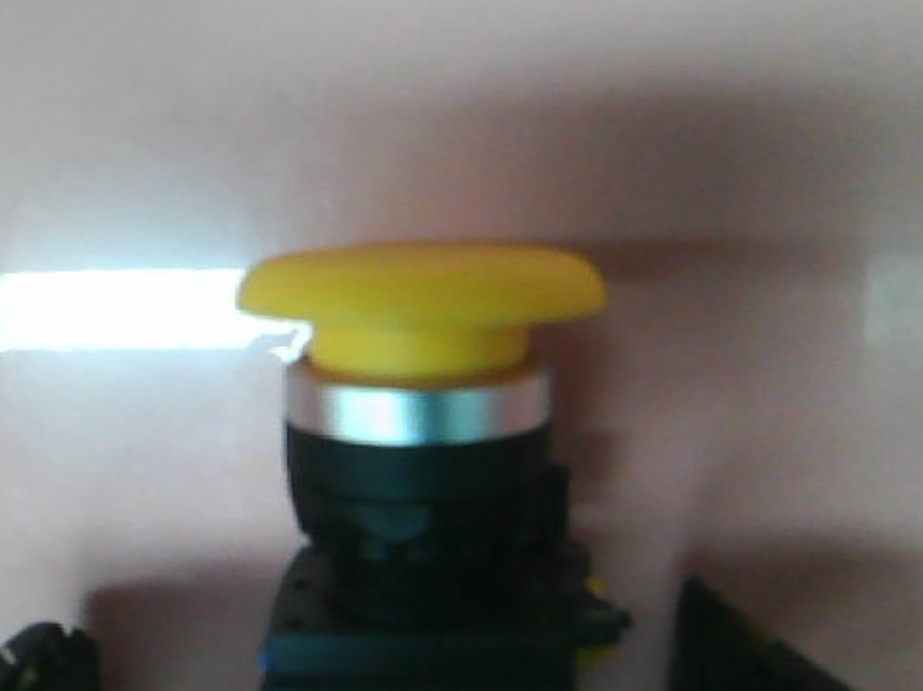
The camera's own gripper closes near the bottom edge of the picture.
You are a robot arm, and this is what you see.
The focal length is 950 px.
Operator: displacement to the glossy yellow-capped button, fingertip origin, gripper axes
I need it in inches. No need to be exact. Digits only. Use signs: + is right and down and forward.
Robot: 0, -2, 0
